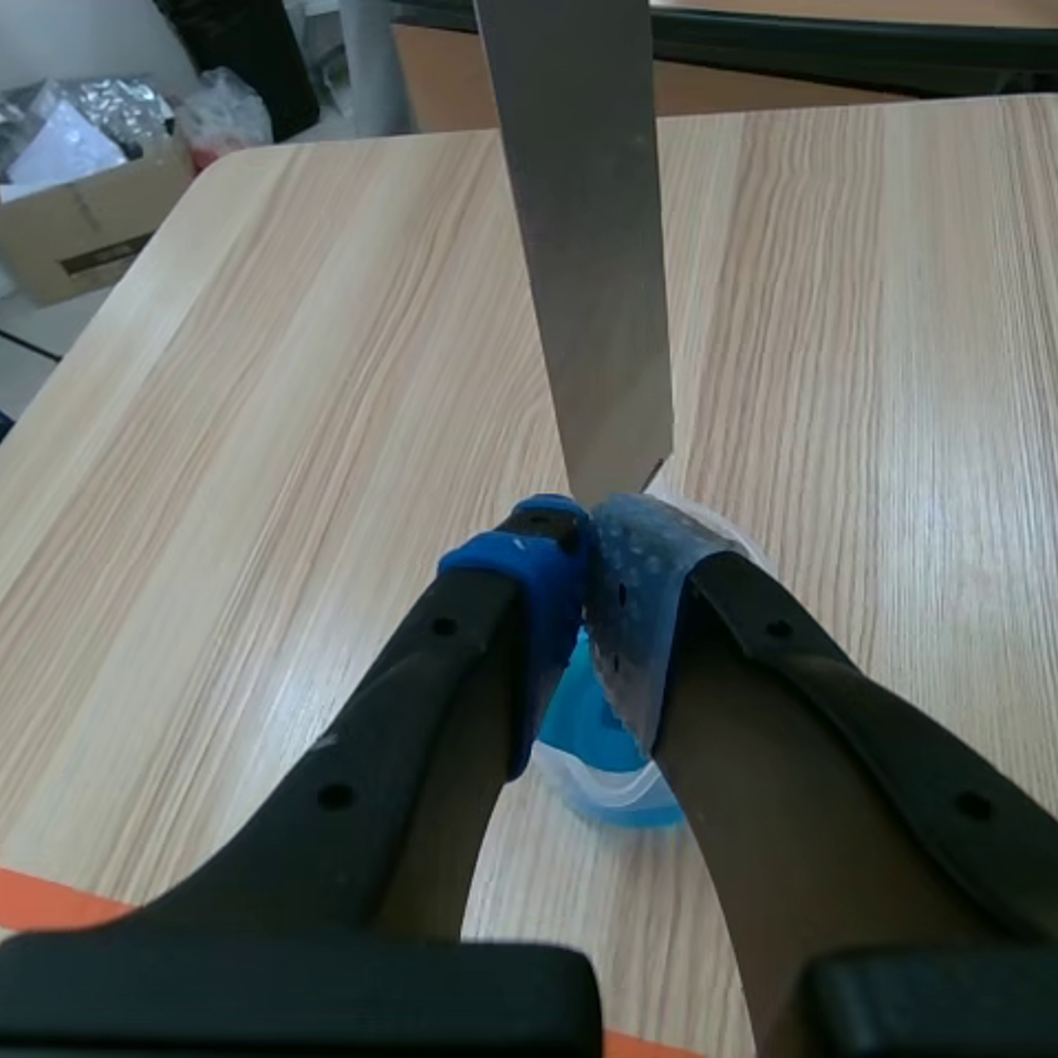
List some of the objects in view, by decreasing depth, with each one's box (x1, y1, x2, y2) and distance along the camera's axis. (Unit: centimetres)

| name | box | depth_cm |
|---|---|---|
| clear plastic bag | [176, 68, 273, 172] | 194.5 |
| clear plastic cup | [531, 494, 774, 829] | 23.3 |

